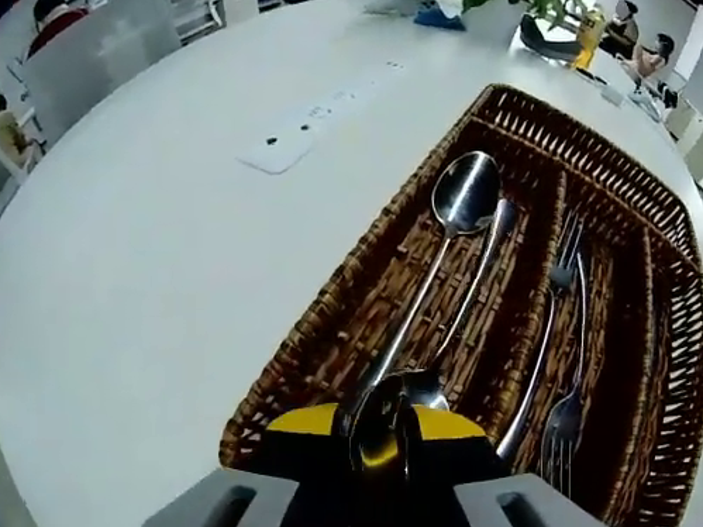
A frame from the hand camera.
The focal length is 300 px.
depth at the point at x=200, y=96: 36 centimeters
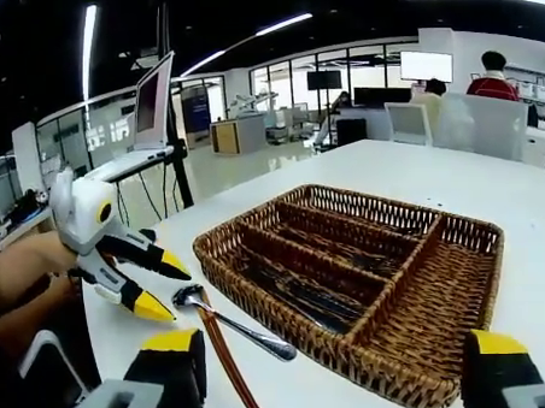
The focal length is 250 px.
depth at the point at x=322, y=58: 505 centimeters
